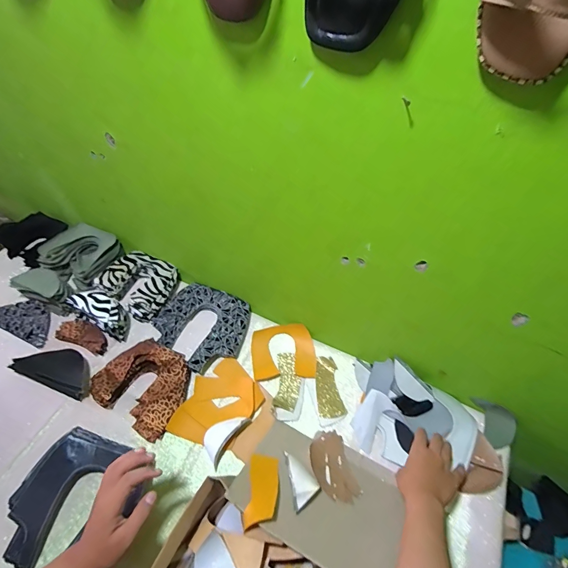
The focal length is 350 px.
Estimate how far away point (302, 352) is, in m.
0.706
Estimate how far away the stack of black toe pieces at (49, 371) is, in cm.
66.3
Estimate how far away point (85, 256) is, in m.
0.797
